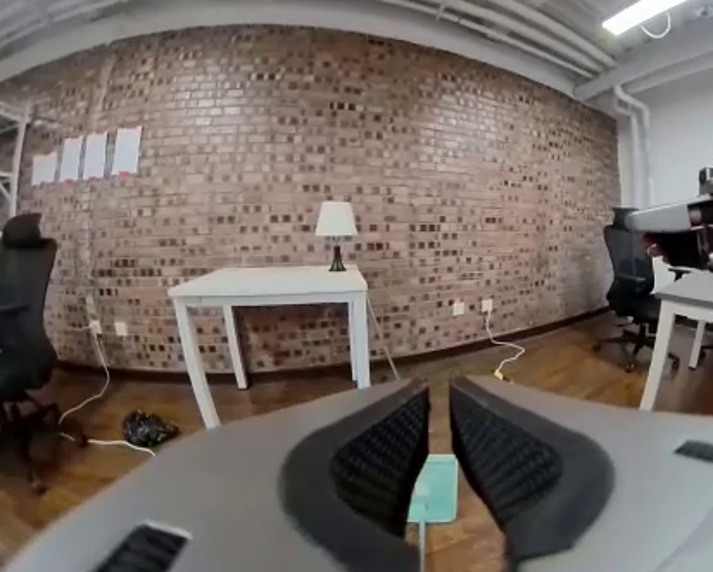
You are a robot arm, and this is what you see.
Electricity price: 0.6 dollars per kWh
1. Check whether the point seen at (435, 489) lies at a greater depth than the spot at (461, 306).
No.
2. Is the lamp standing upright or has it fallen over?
Standing upright
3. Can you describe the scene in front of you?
I'm in a room with a brick wall and a brown wooden floor, with my two dark gripper fingers in the foreground. A white table with a small lamp stands against the wall, and there are black office chairs off to the left and right. A flat teal object lies on the floor, visible between my fingers, and some white sheets are stuck to the wall on the left.
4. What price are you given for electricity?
0.6 dollars per kWh
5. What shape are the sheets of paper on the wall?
Rectangular
